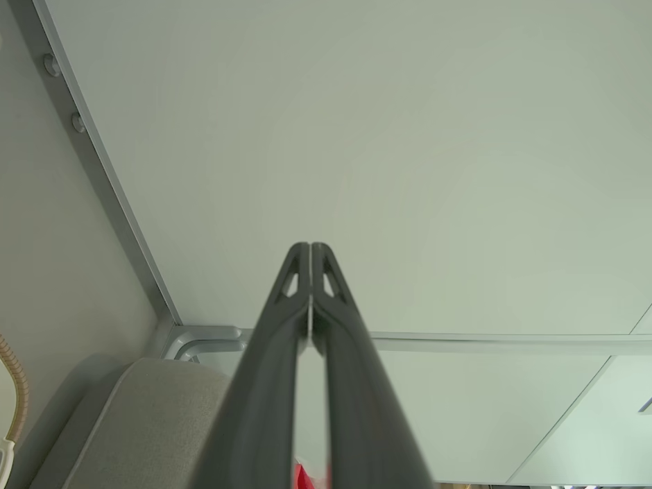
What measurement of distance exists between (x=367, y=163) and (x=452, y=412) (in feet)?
3.015

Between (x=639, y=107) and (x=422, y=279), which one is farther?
(x=422, y=279)

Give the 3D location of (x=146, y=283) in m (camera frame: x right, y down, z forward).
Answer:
(-0.469, 0.102, 0.862)

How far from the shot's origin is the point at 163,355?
2.822 feet

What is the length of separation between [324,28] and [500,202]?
0.425 metres

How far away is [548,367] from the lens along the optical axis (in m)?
0.957

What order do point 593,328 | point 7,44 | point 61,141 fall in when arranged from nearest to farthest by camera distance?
point 7,44, point 61,141, point 593,328

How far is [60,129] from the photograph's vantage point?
0.573 meters

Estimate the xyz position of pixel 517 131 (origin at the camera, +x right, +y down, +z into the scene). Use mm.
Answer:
(303, -179, 547)

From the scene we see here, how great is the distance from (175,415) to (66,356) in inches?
9.97

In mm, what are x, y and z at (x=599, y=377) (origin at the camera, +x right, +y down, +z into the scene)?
(767, 374, 989)

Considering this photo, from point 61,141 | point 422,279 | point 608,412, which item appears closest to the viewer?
point 61,141

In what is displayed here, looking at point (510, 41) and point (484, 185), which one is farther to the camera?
point (484, 185)

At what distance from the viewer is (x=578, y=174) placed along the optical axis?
592 mm

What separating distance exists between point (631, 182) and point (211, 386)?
81.4 cm

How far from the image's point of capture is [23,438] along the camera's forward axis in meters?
0.506

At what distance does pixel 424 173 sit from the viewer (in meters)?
0.602

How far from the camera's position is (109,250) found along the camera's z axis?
2.351 ft

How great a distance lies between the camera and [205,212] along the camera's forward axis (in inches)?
26.31

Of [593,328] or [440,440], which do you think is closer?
[593,328]

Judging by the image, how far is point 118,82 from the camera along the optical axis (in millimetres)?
511

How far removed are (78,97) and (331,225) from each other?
1.638ft

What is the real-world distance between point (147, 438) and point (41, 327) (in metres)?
0.264
